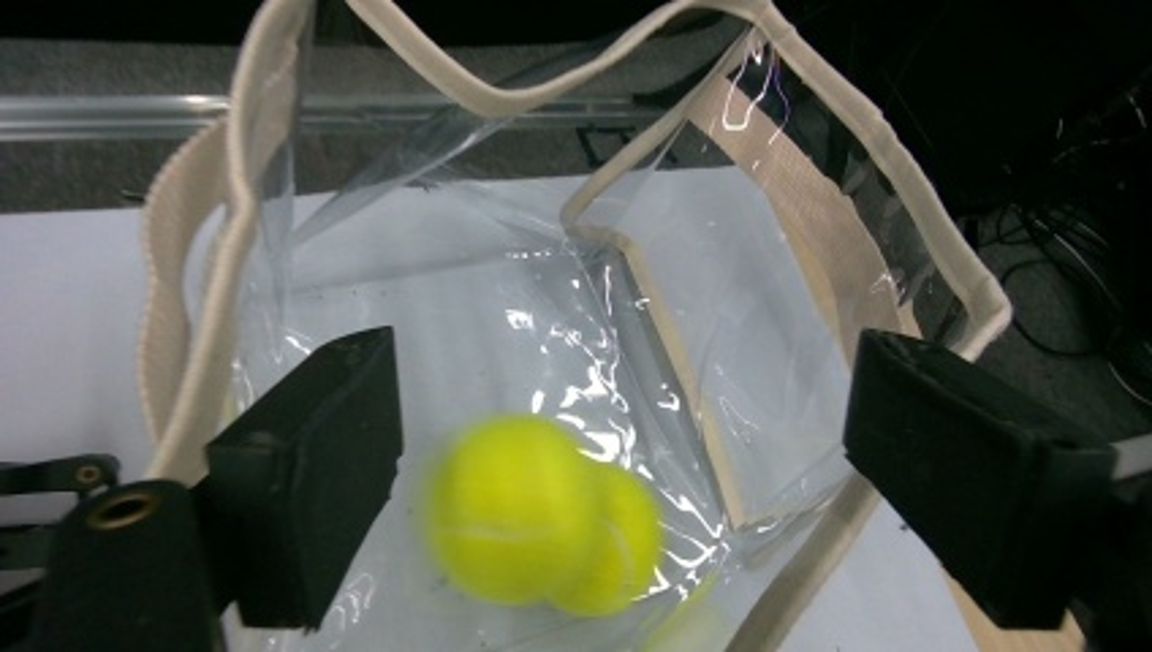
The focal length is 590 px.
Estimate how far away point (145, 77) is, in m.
1.117
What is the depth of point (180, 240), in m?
0.159
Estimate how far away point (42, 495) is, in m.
0.184
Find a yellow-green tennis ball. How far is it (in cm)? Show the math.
Position in the image: (612, 582)
Opposite edges: (591, 614), (639, 481)
Apparent span = √((639 − 591)² + (614 − 481)²) = 141 px
Actual span ≈ 5.8 cm
Depth = focal length × actual span ÷ apparent span = 590 × 5.8 ÷ 141 = 24.3 cm
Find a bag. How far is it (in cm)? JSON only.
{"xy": [637, 300], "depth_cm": 37.2}
